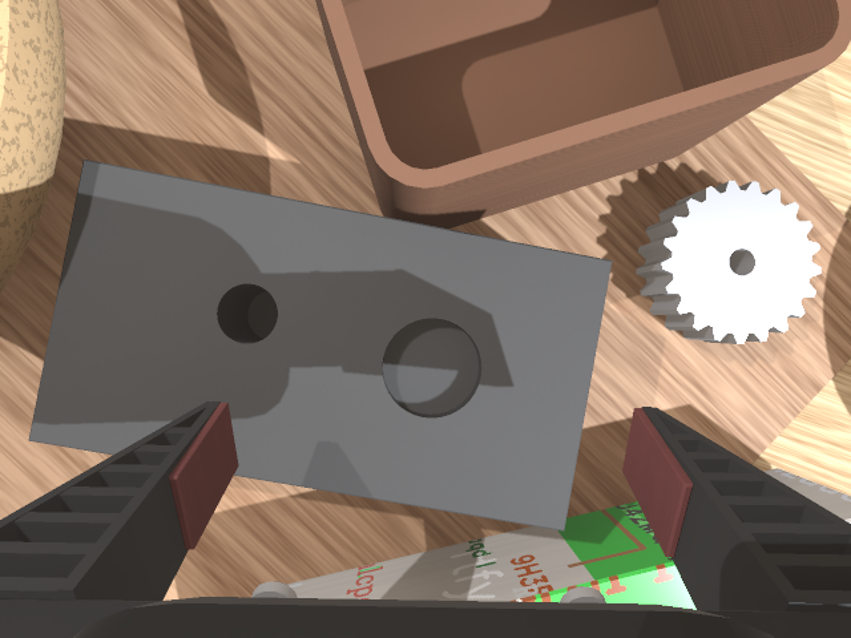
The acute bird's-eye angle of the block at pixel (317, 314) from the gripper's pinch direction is 10 degrees.
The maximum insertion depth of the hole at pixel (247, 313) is 27 millimeters.
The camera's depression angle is 87 degrees.
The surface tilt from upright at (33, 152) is 10 degrees.
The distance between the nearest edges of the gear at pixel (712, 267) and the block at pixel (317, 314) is 30 millimeters.
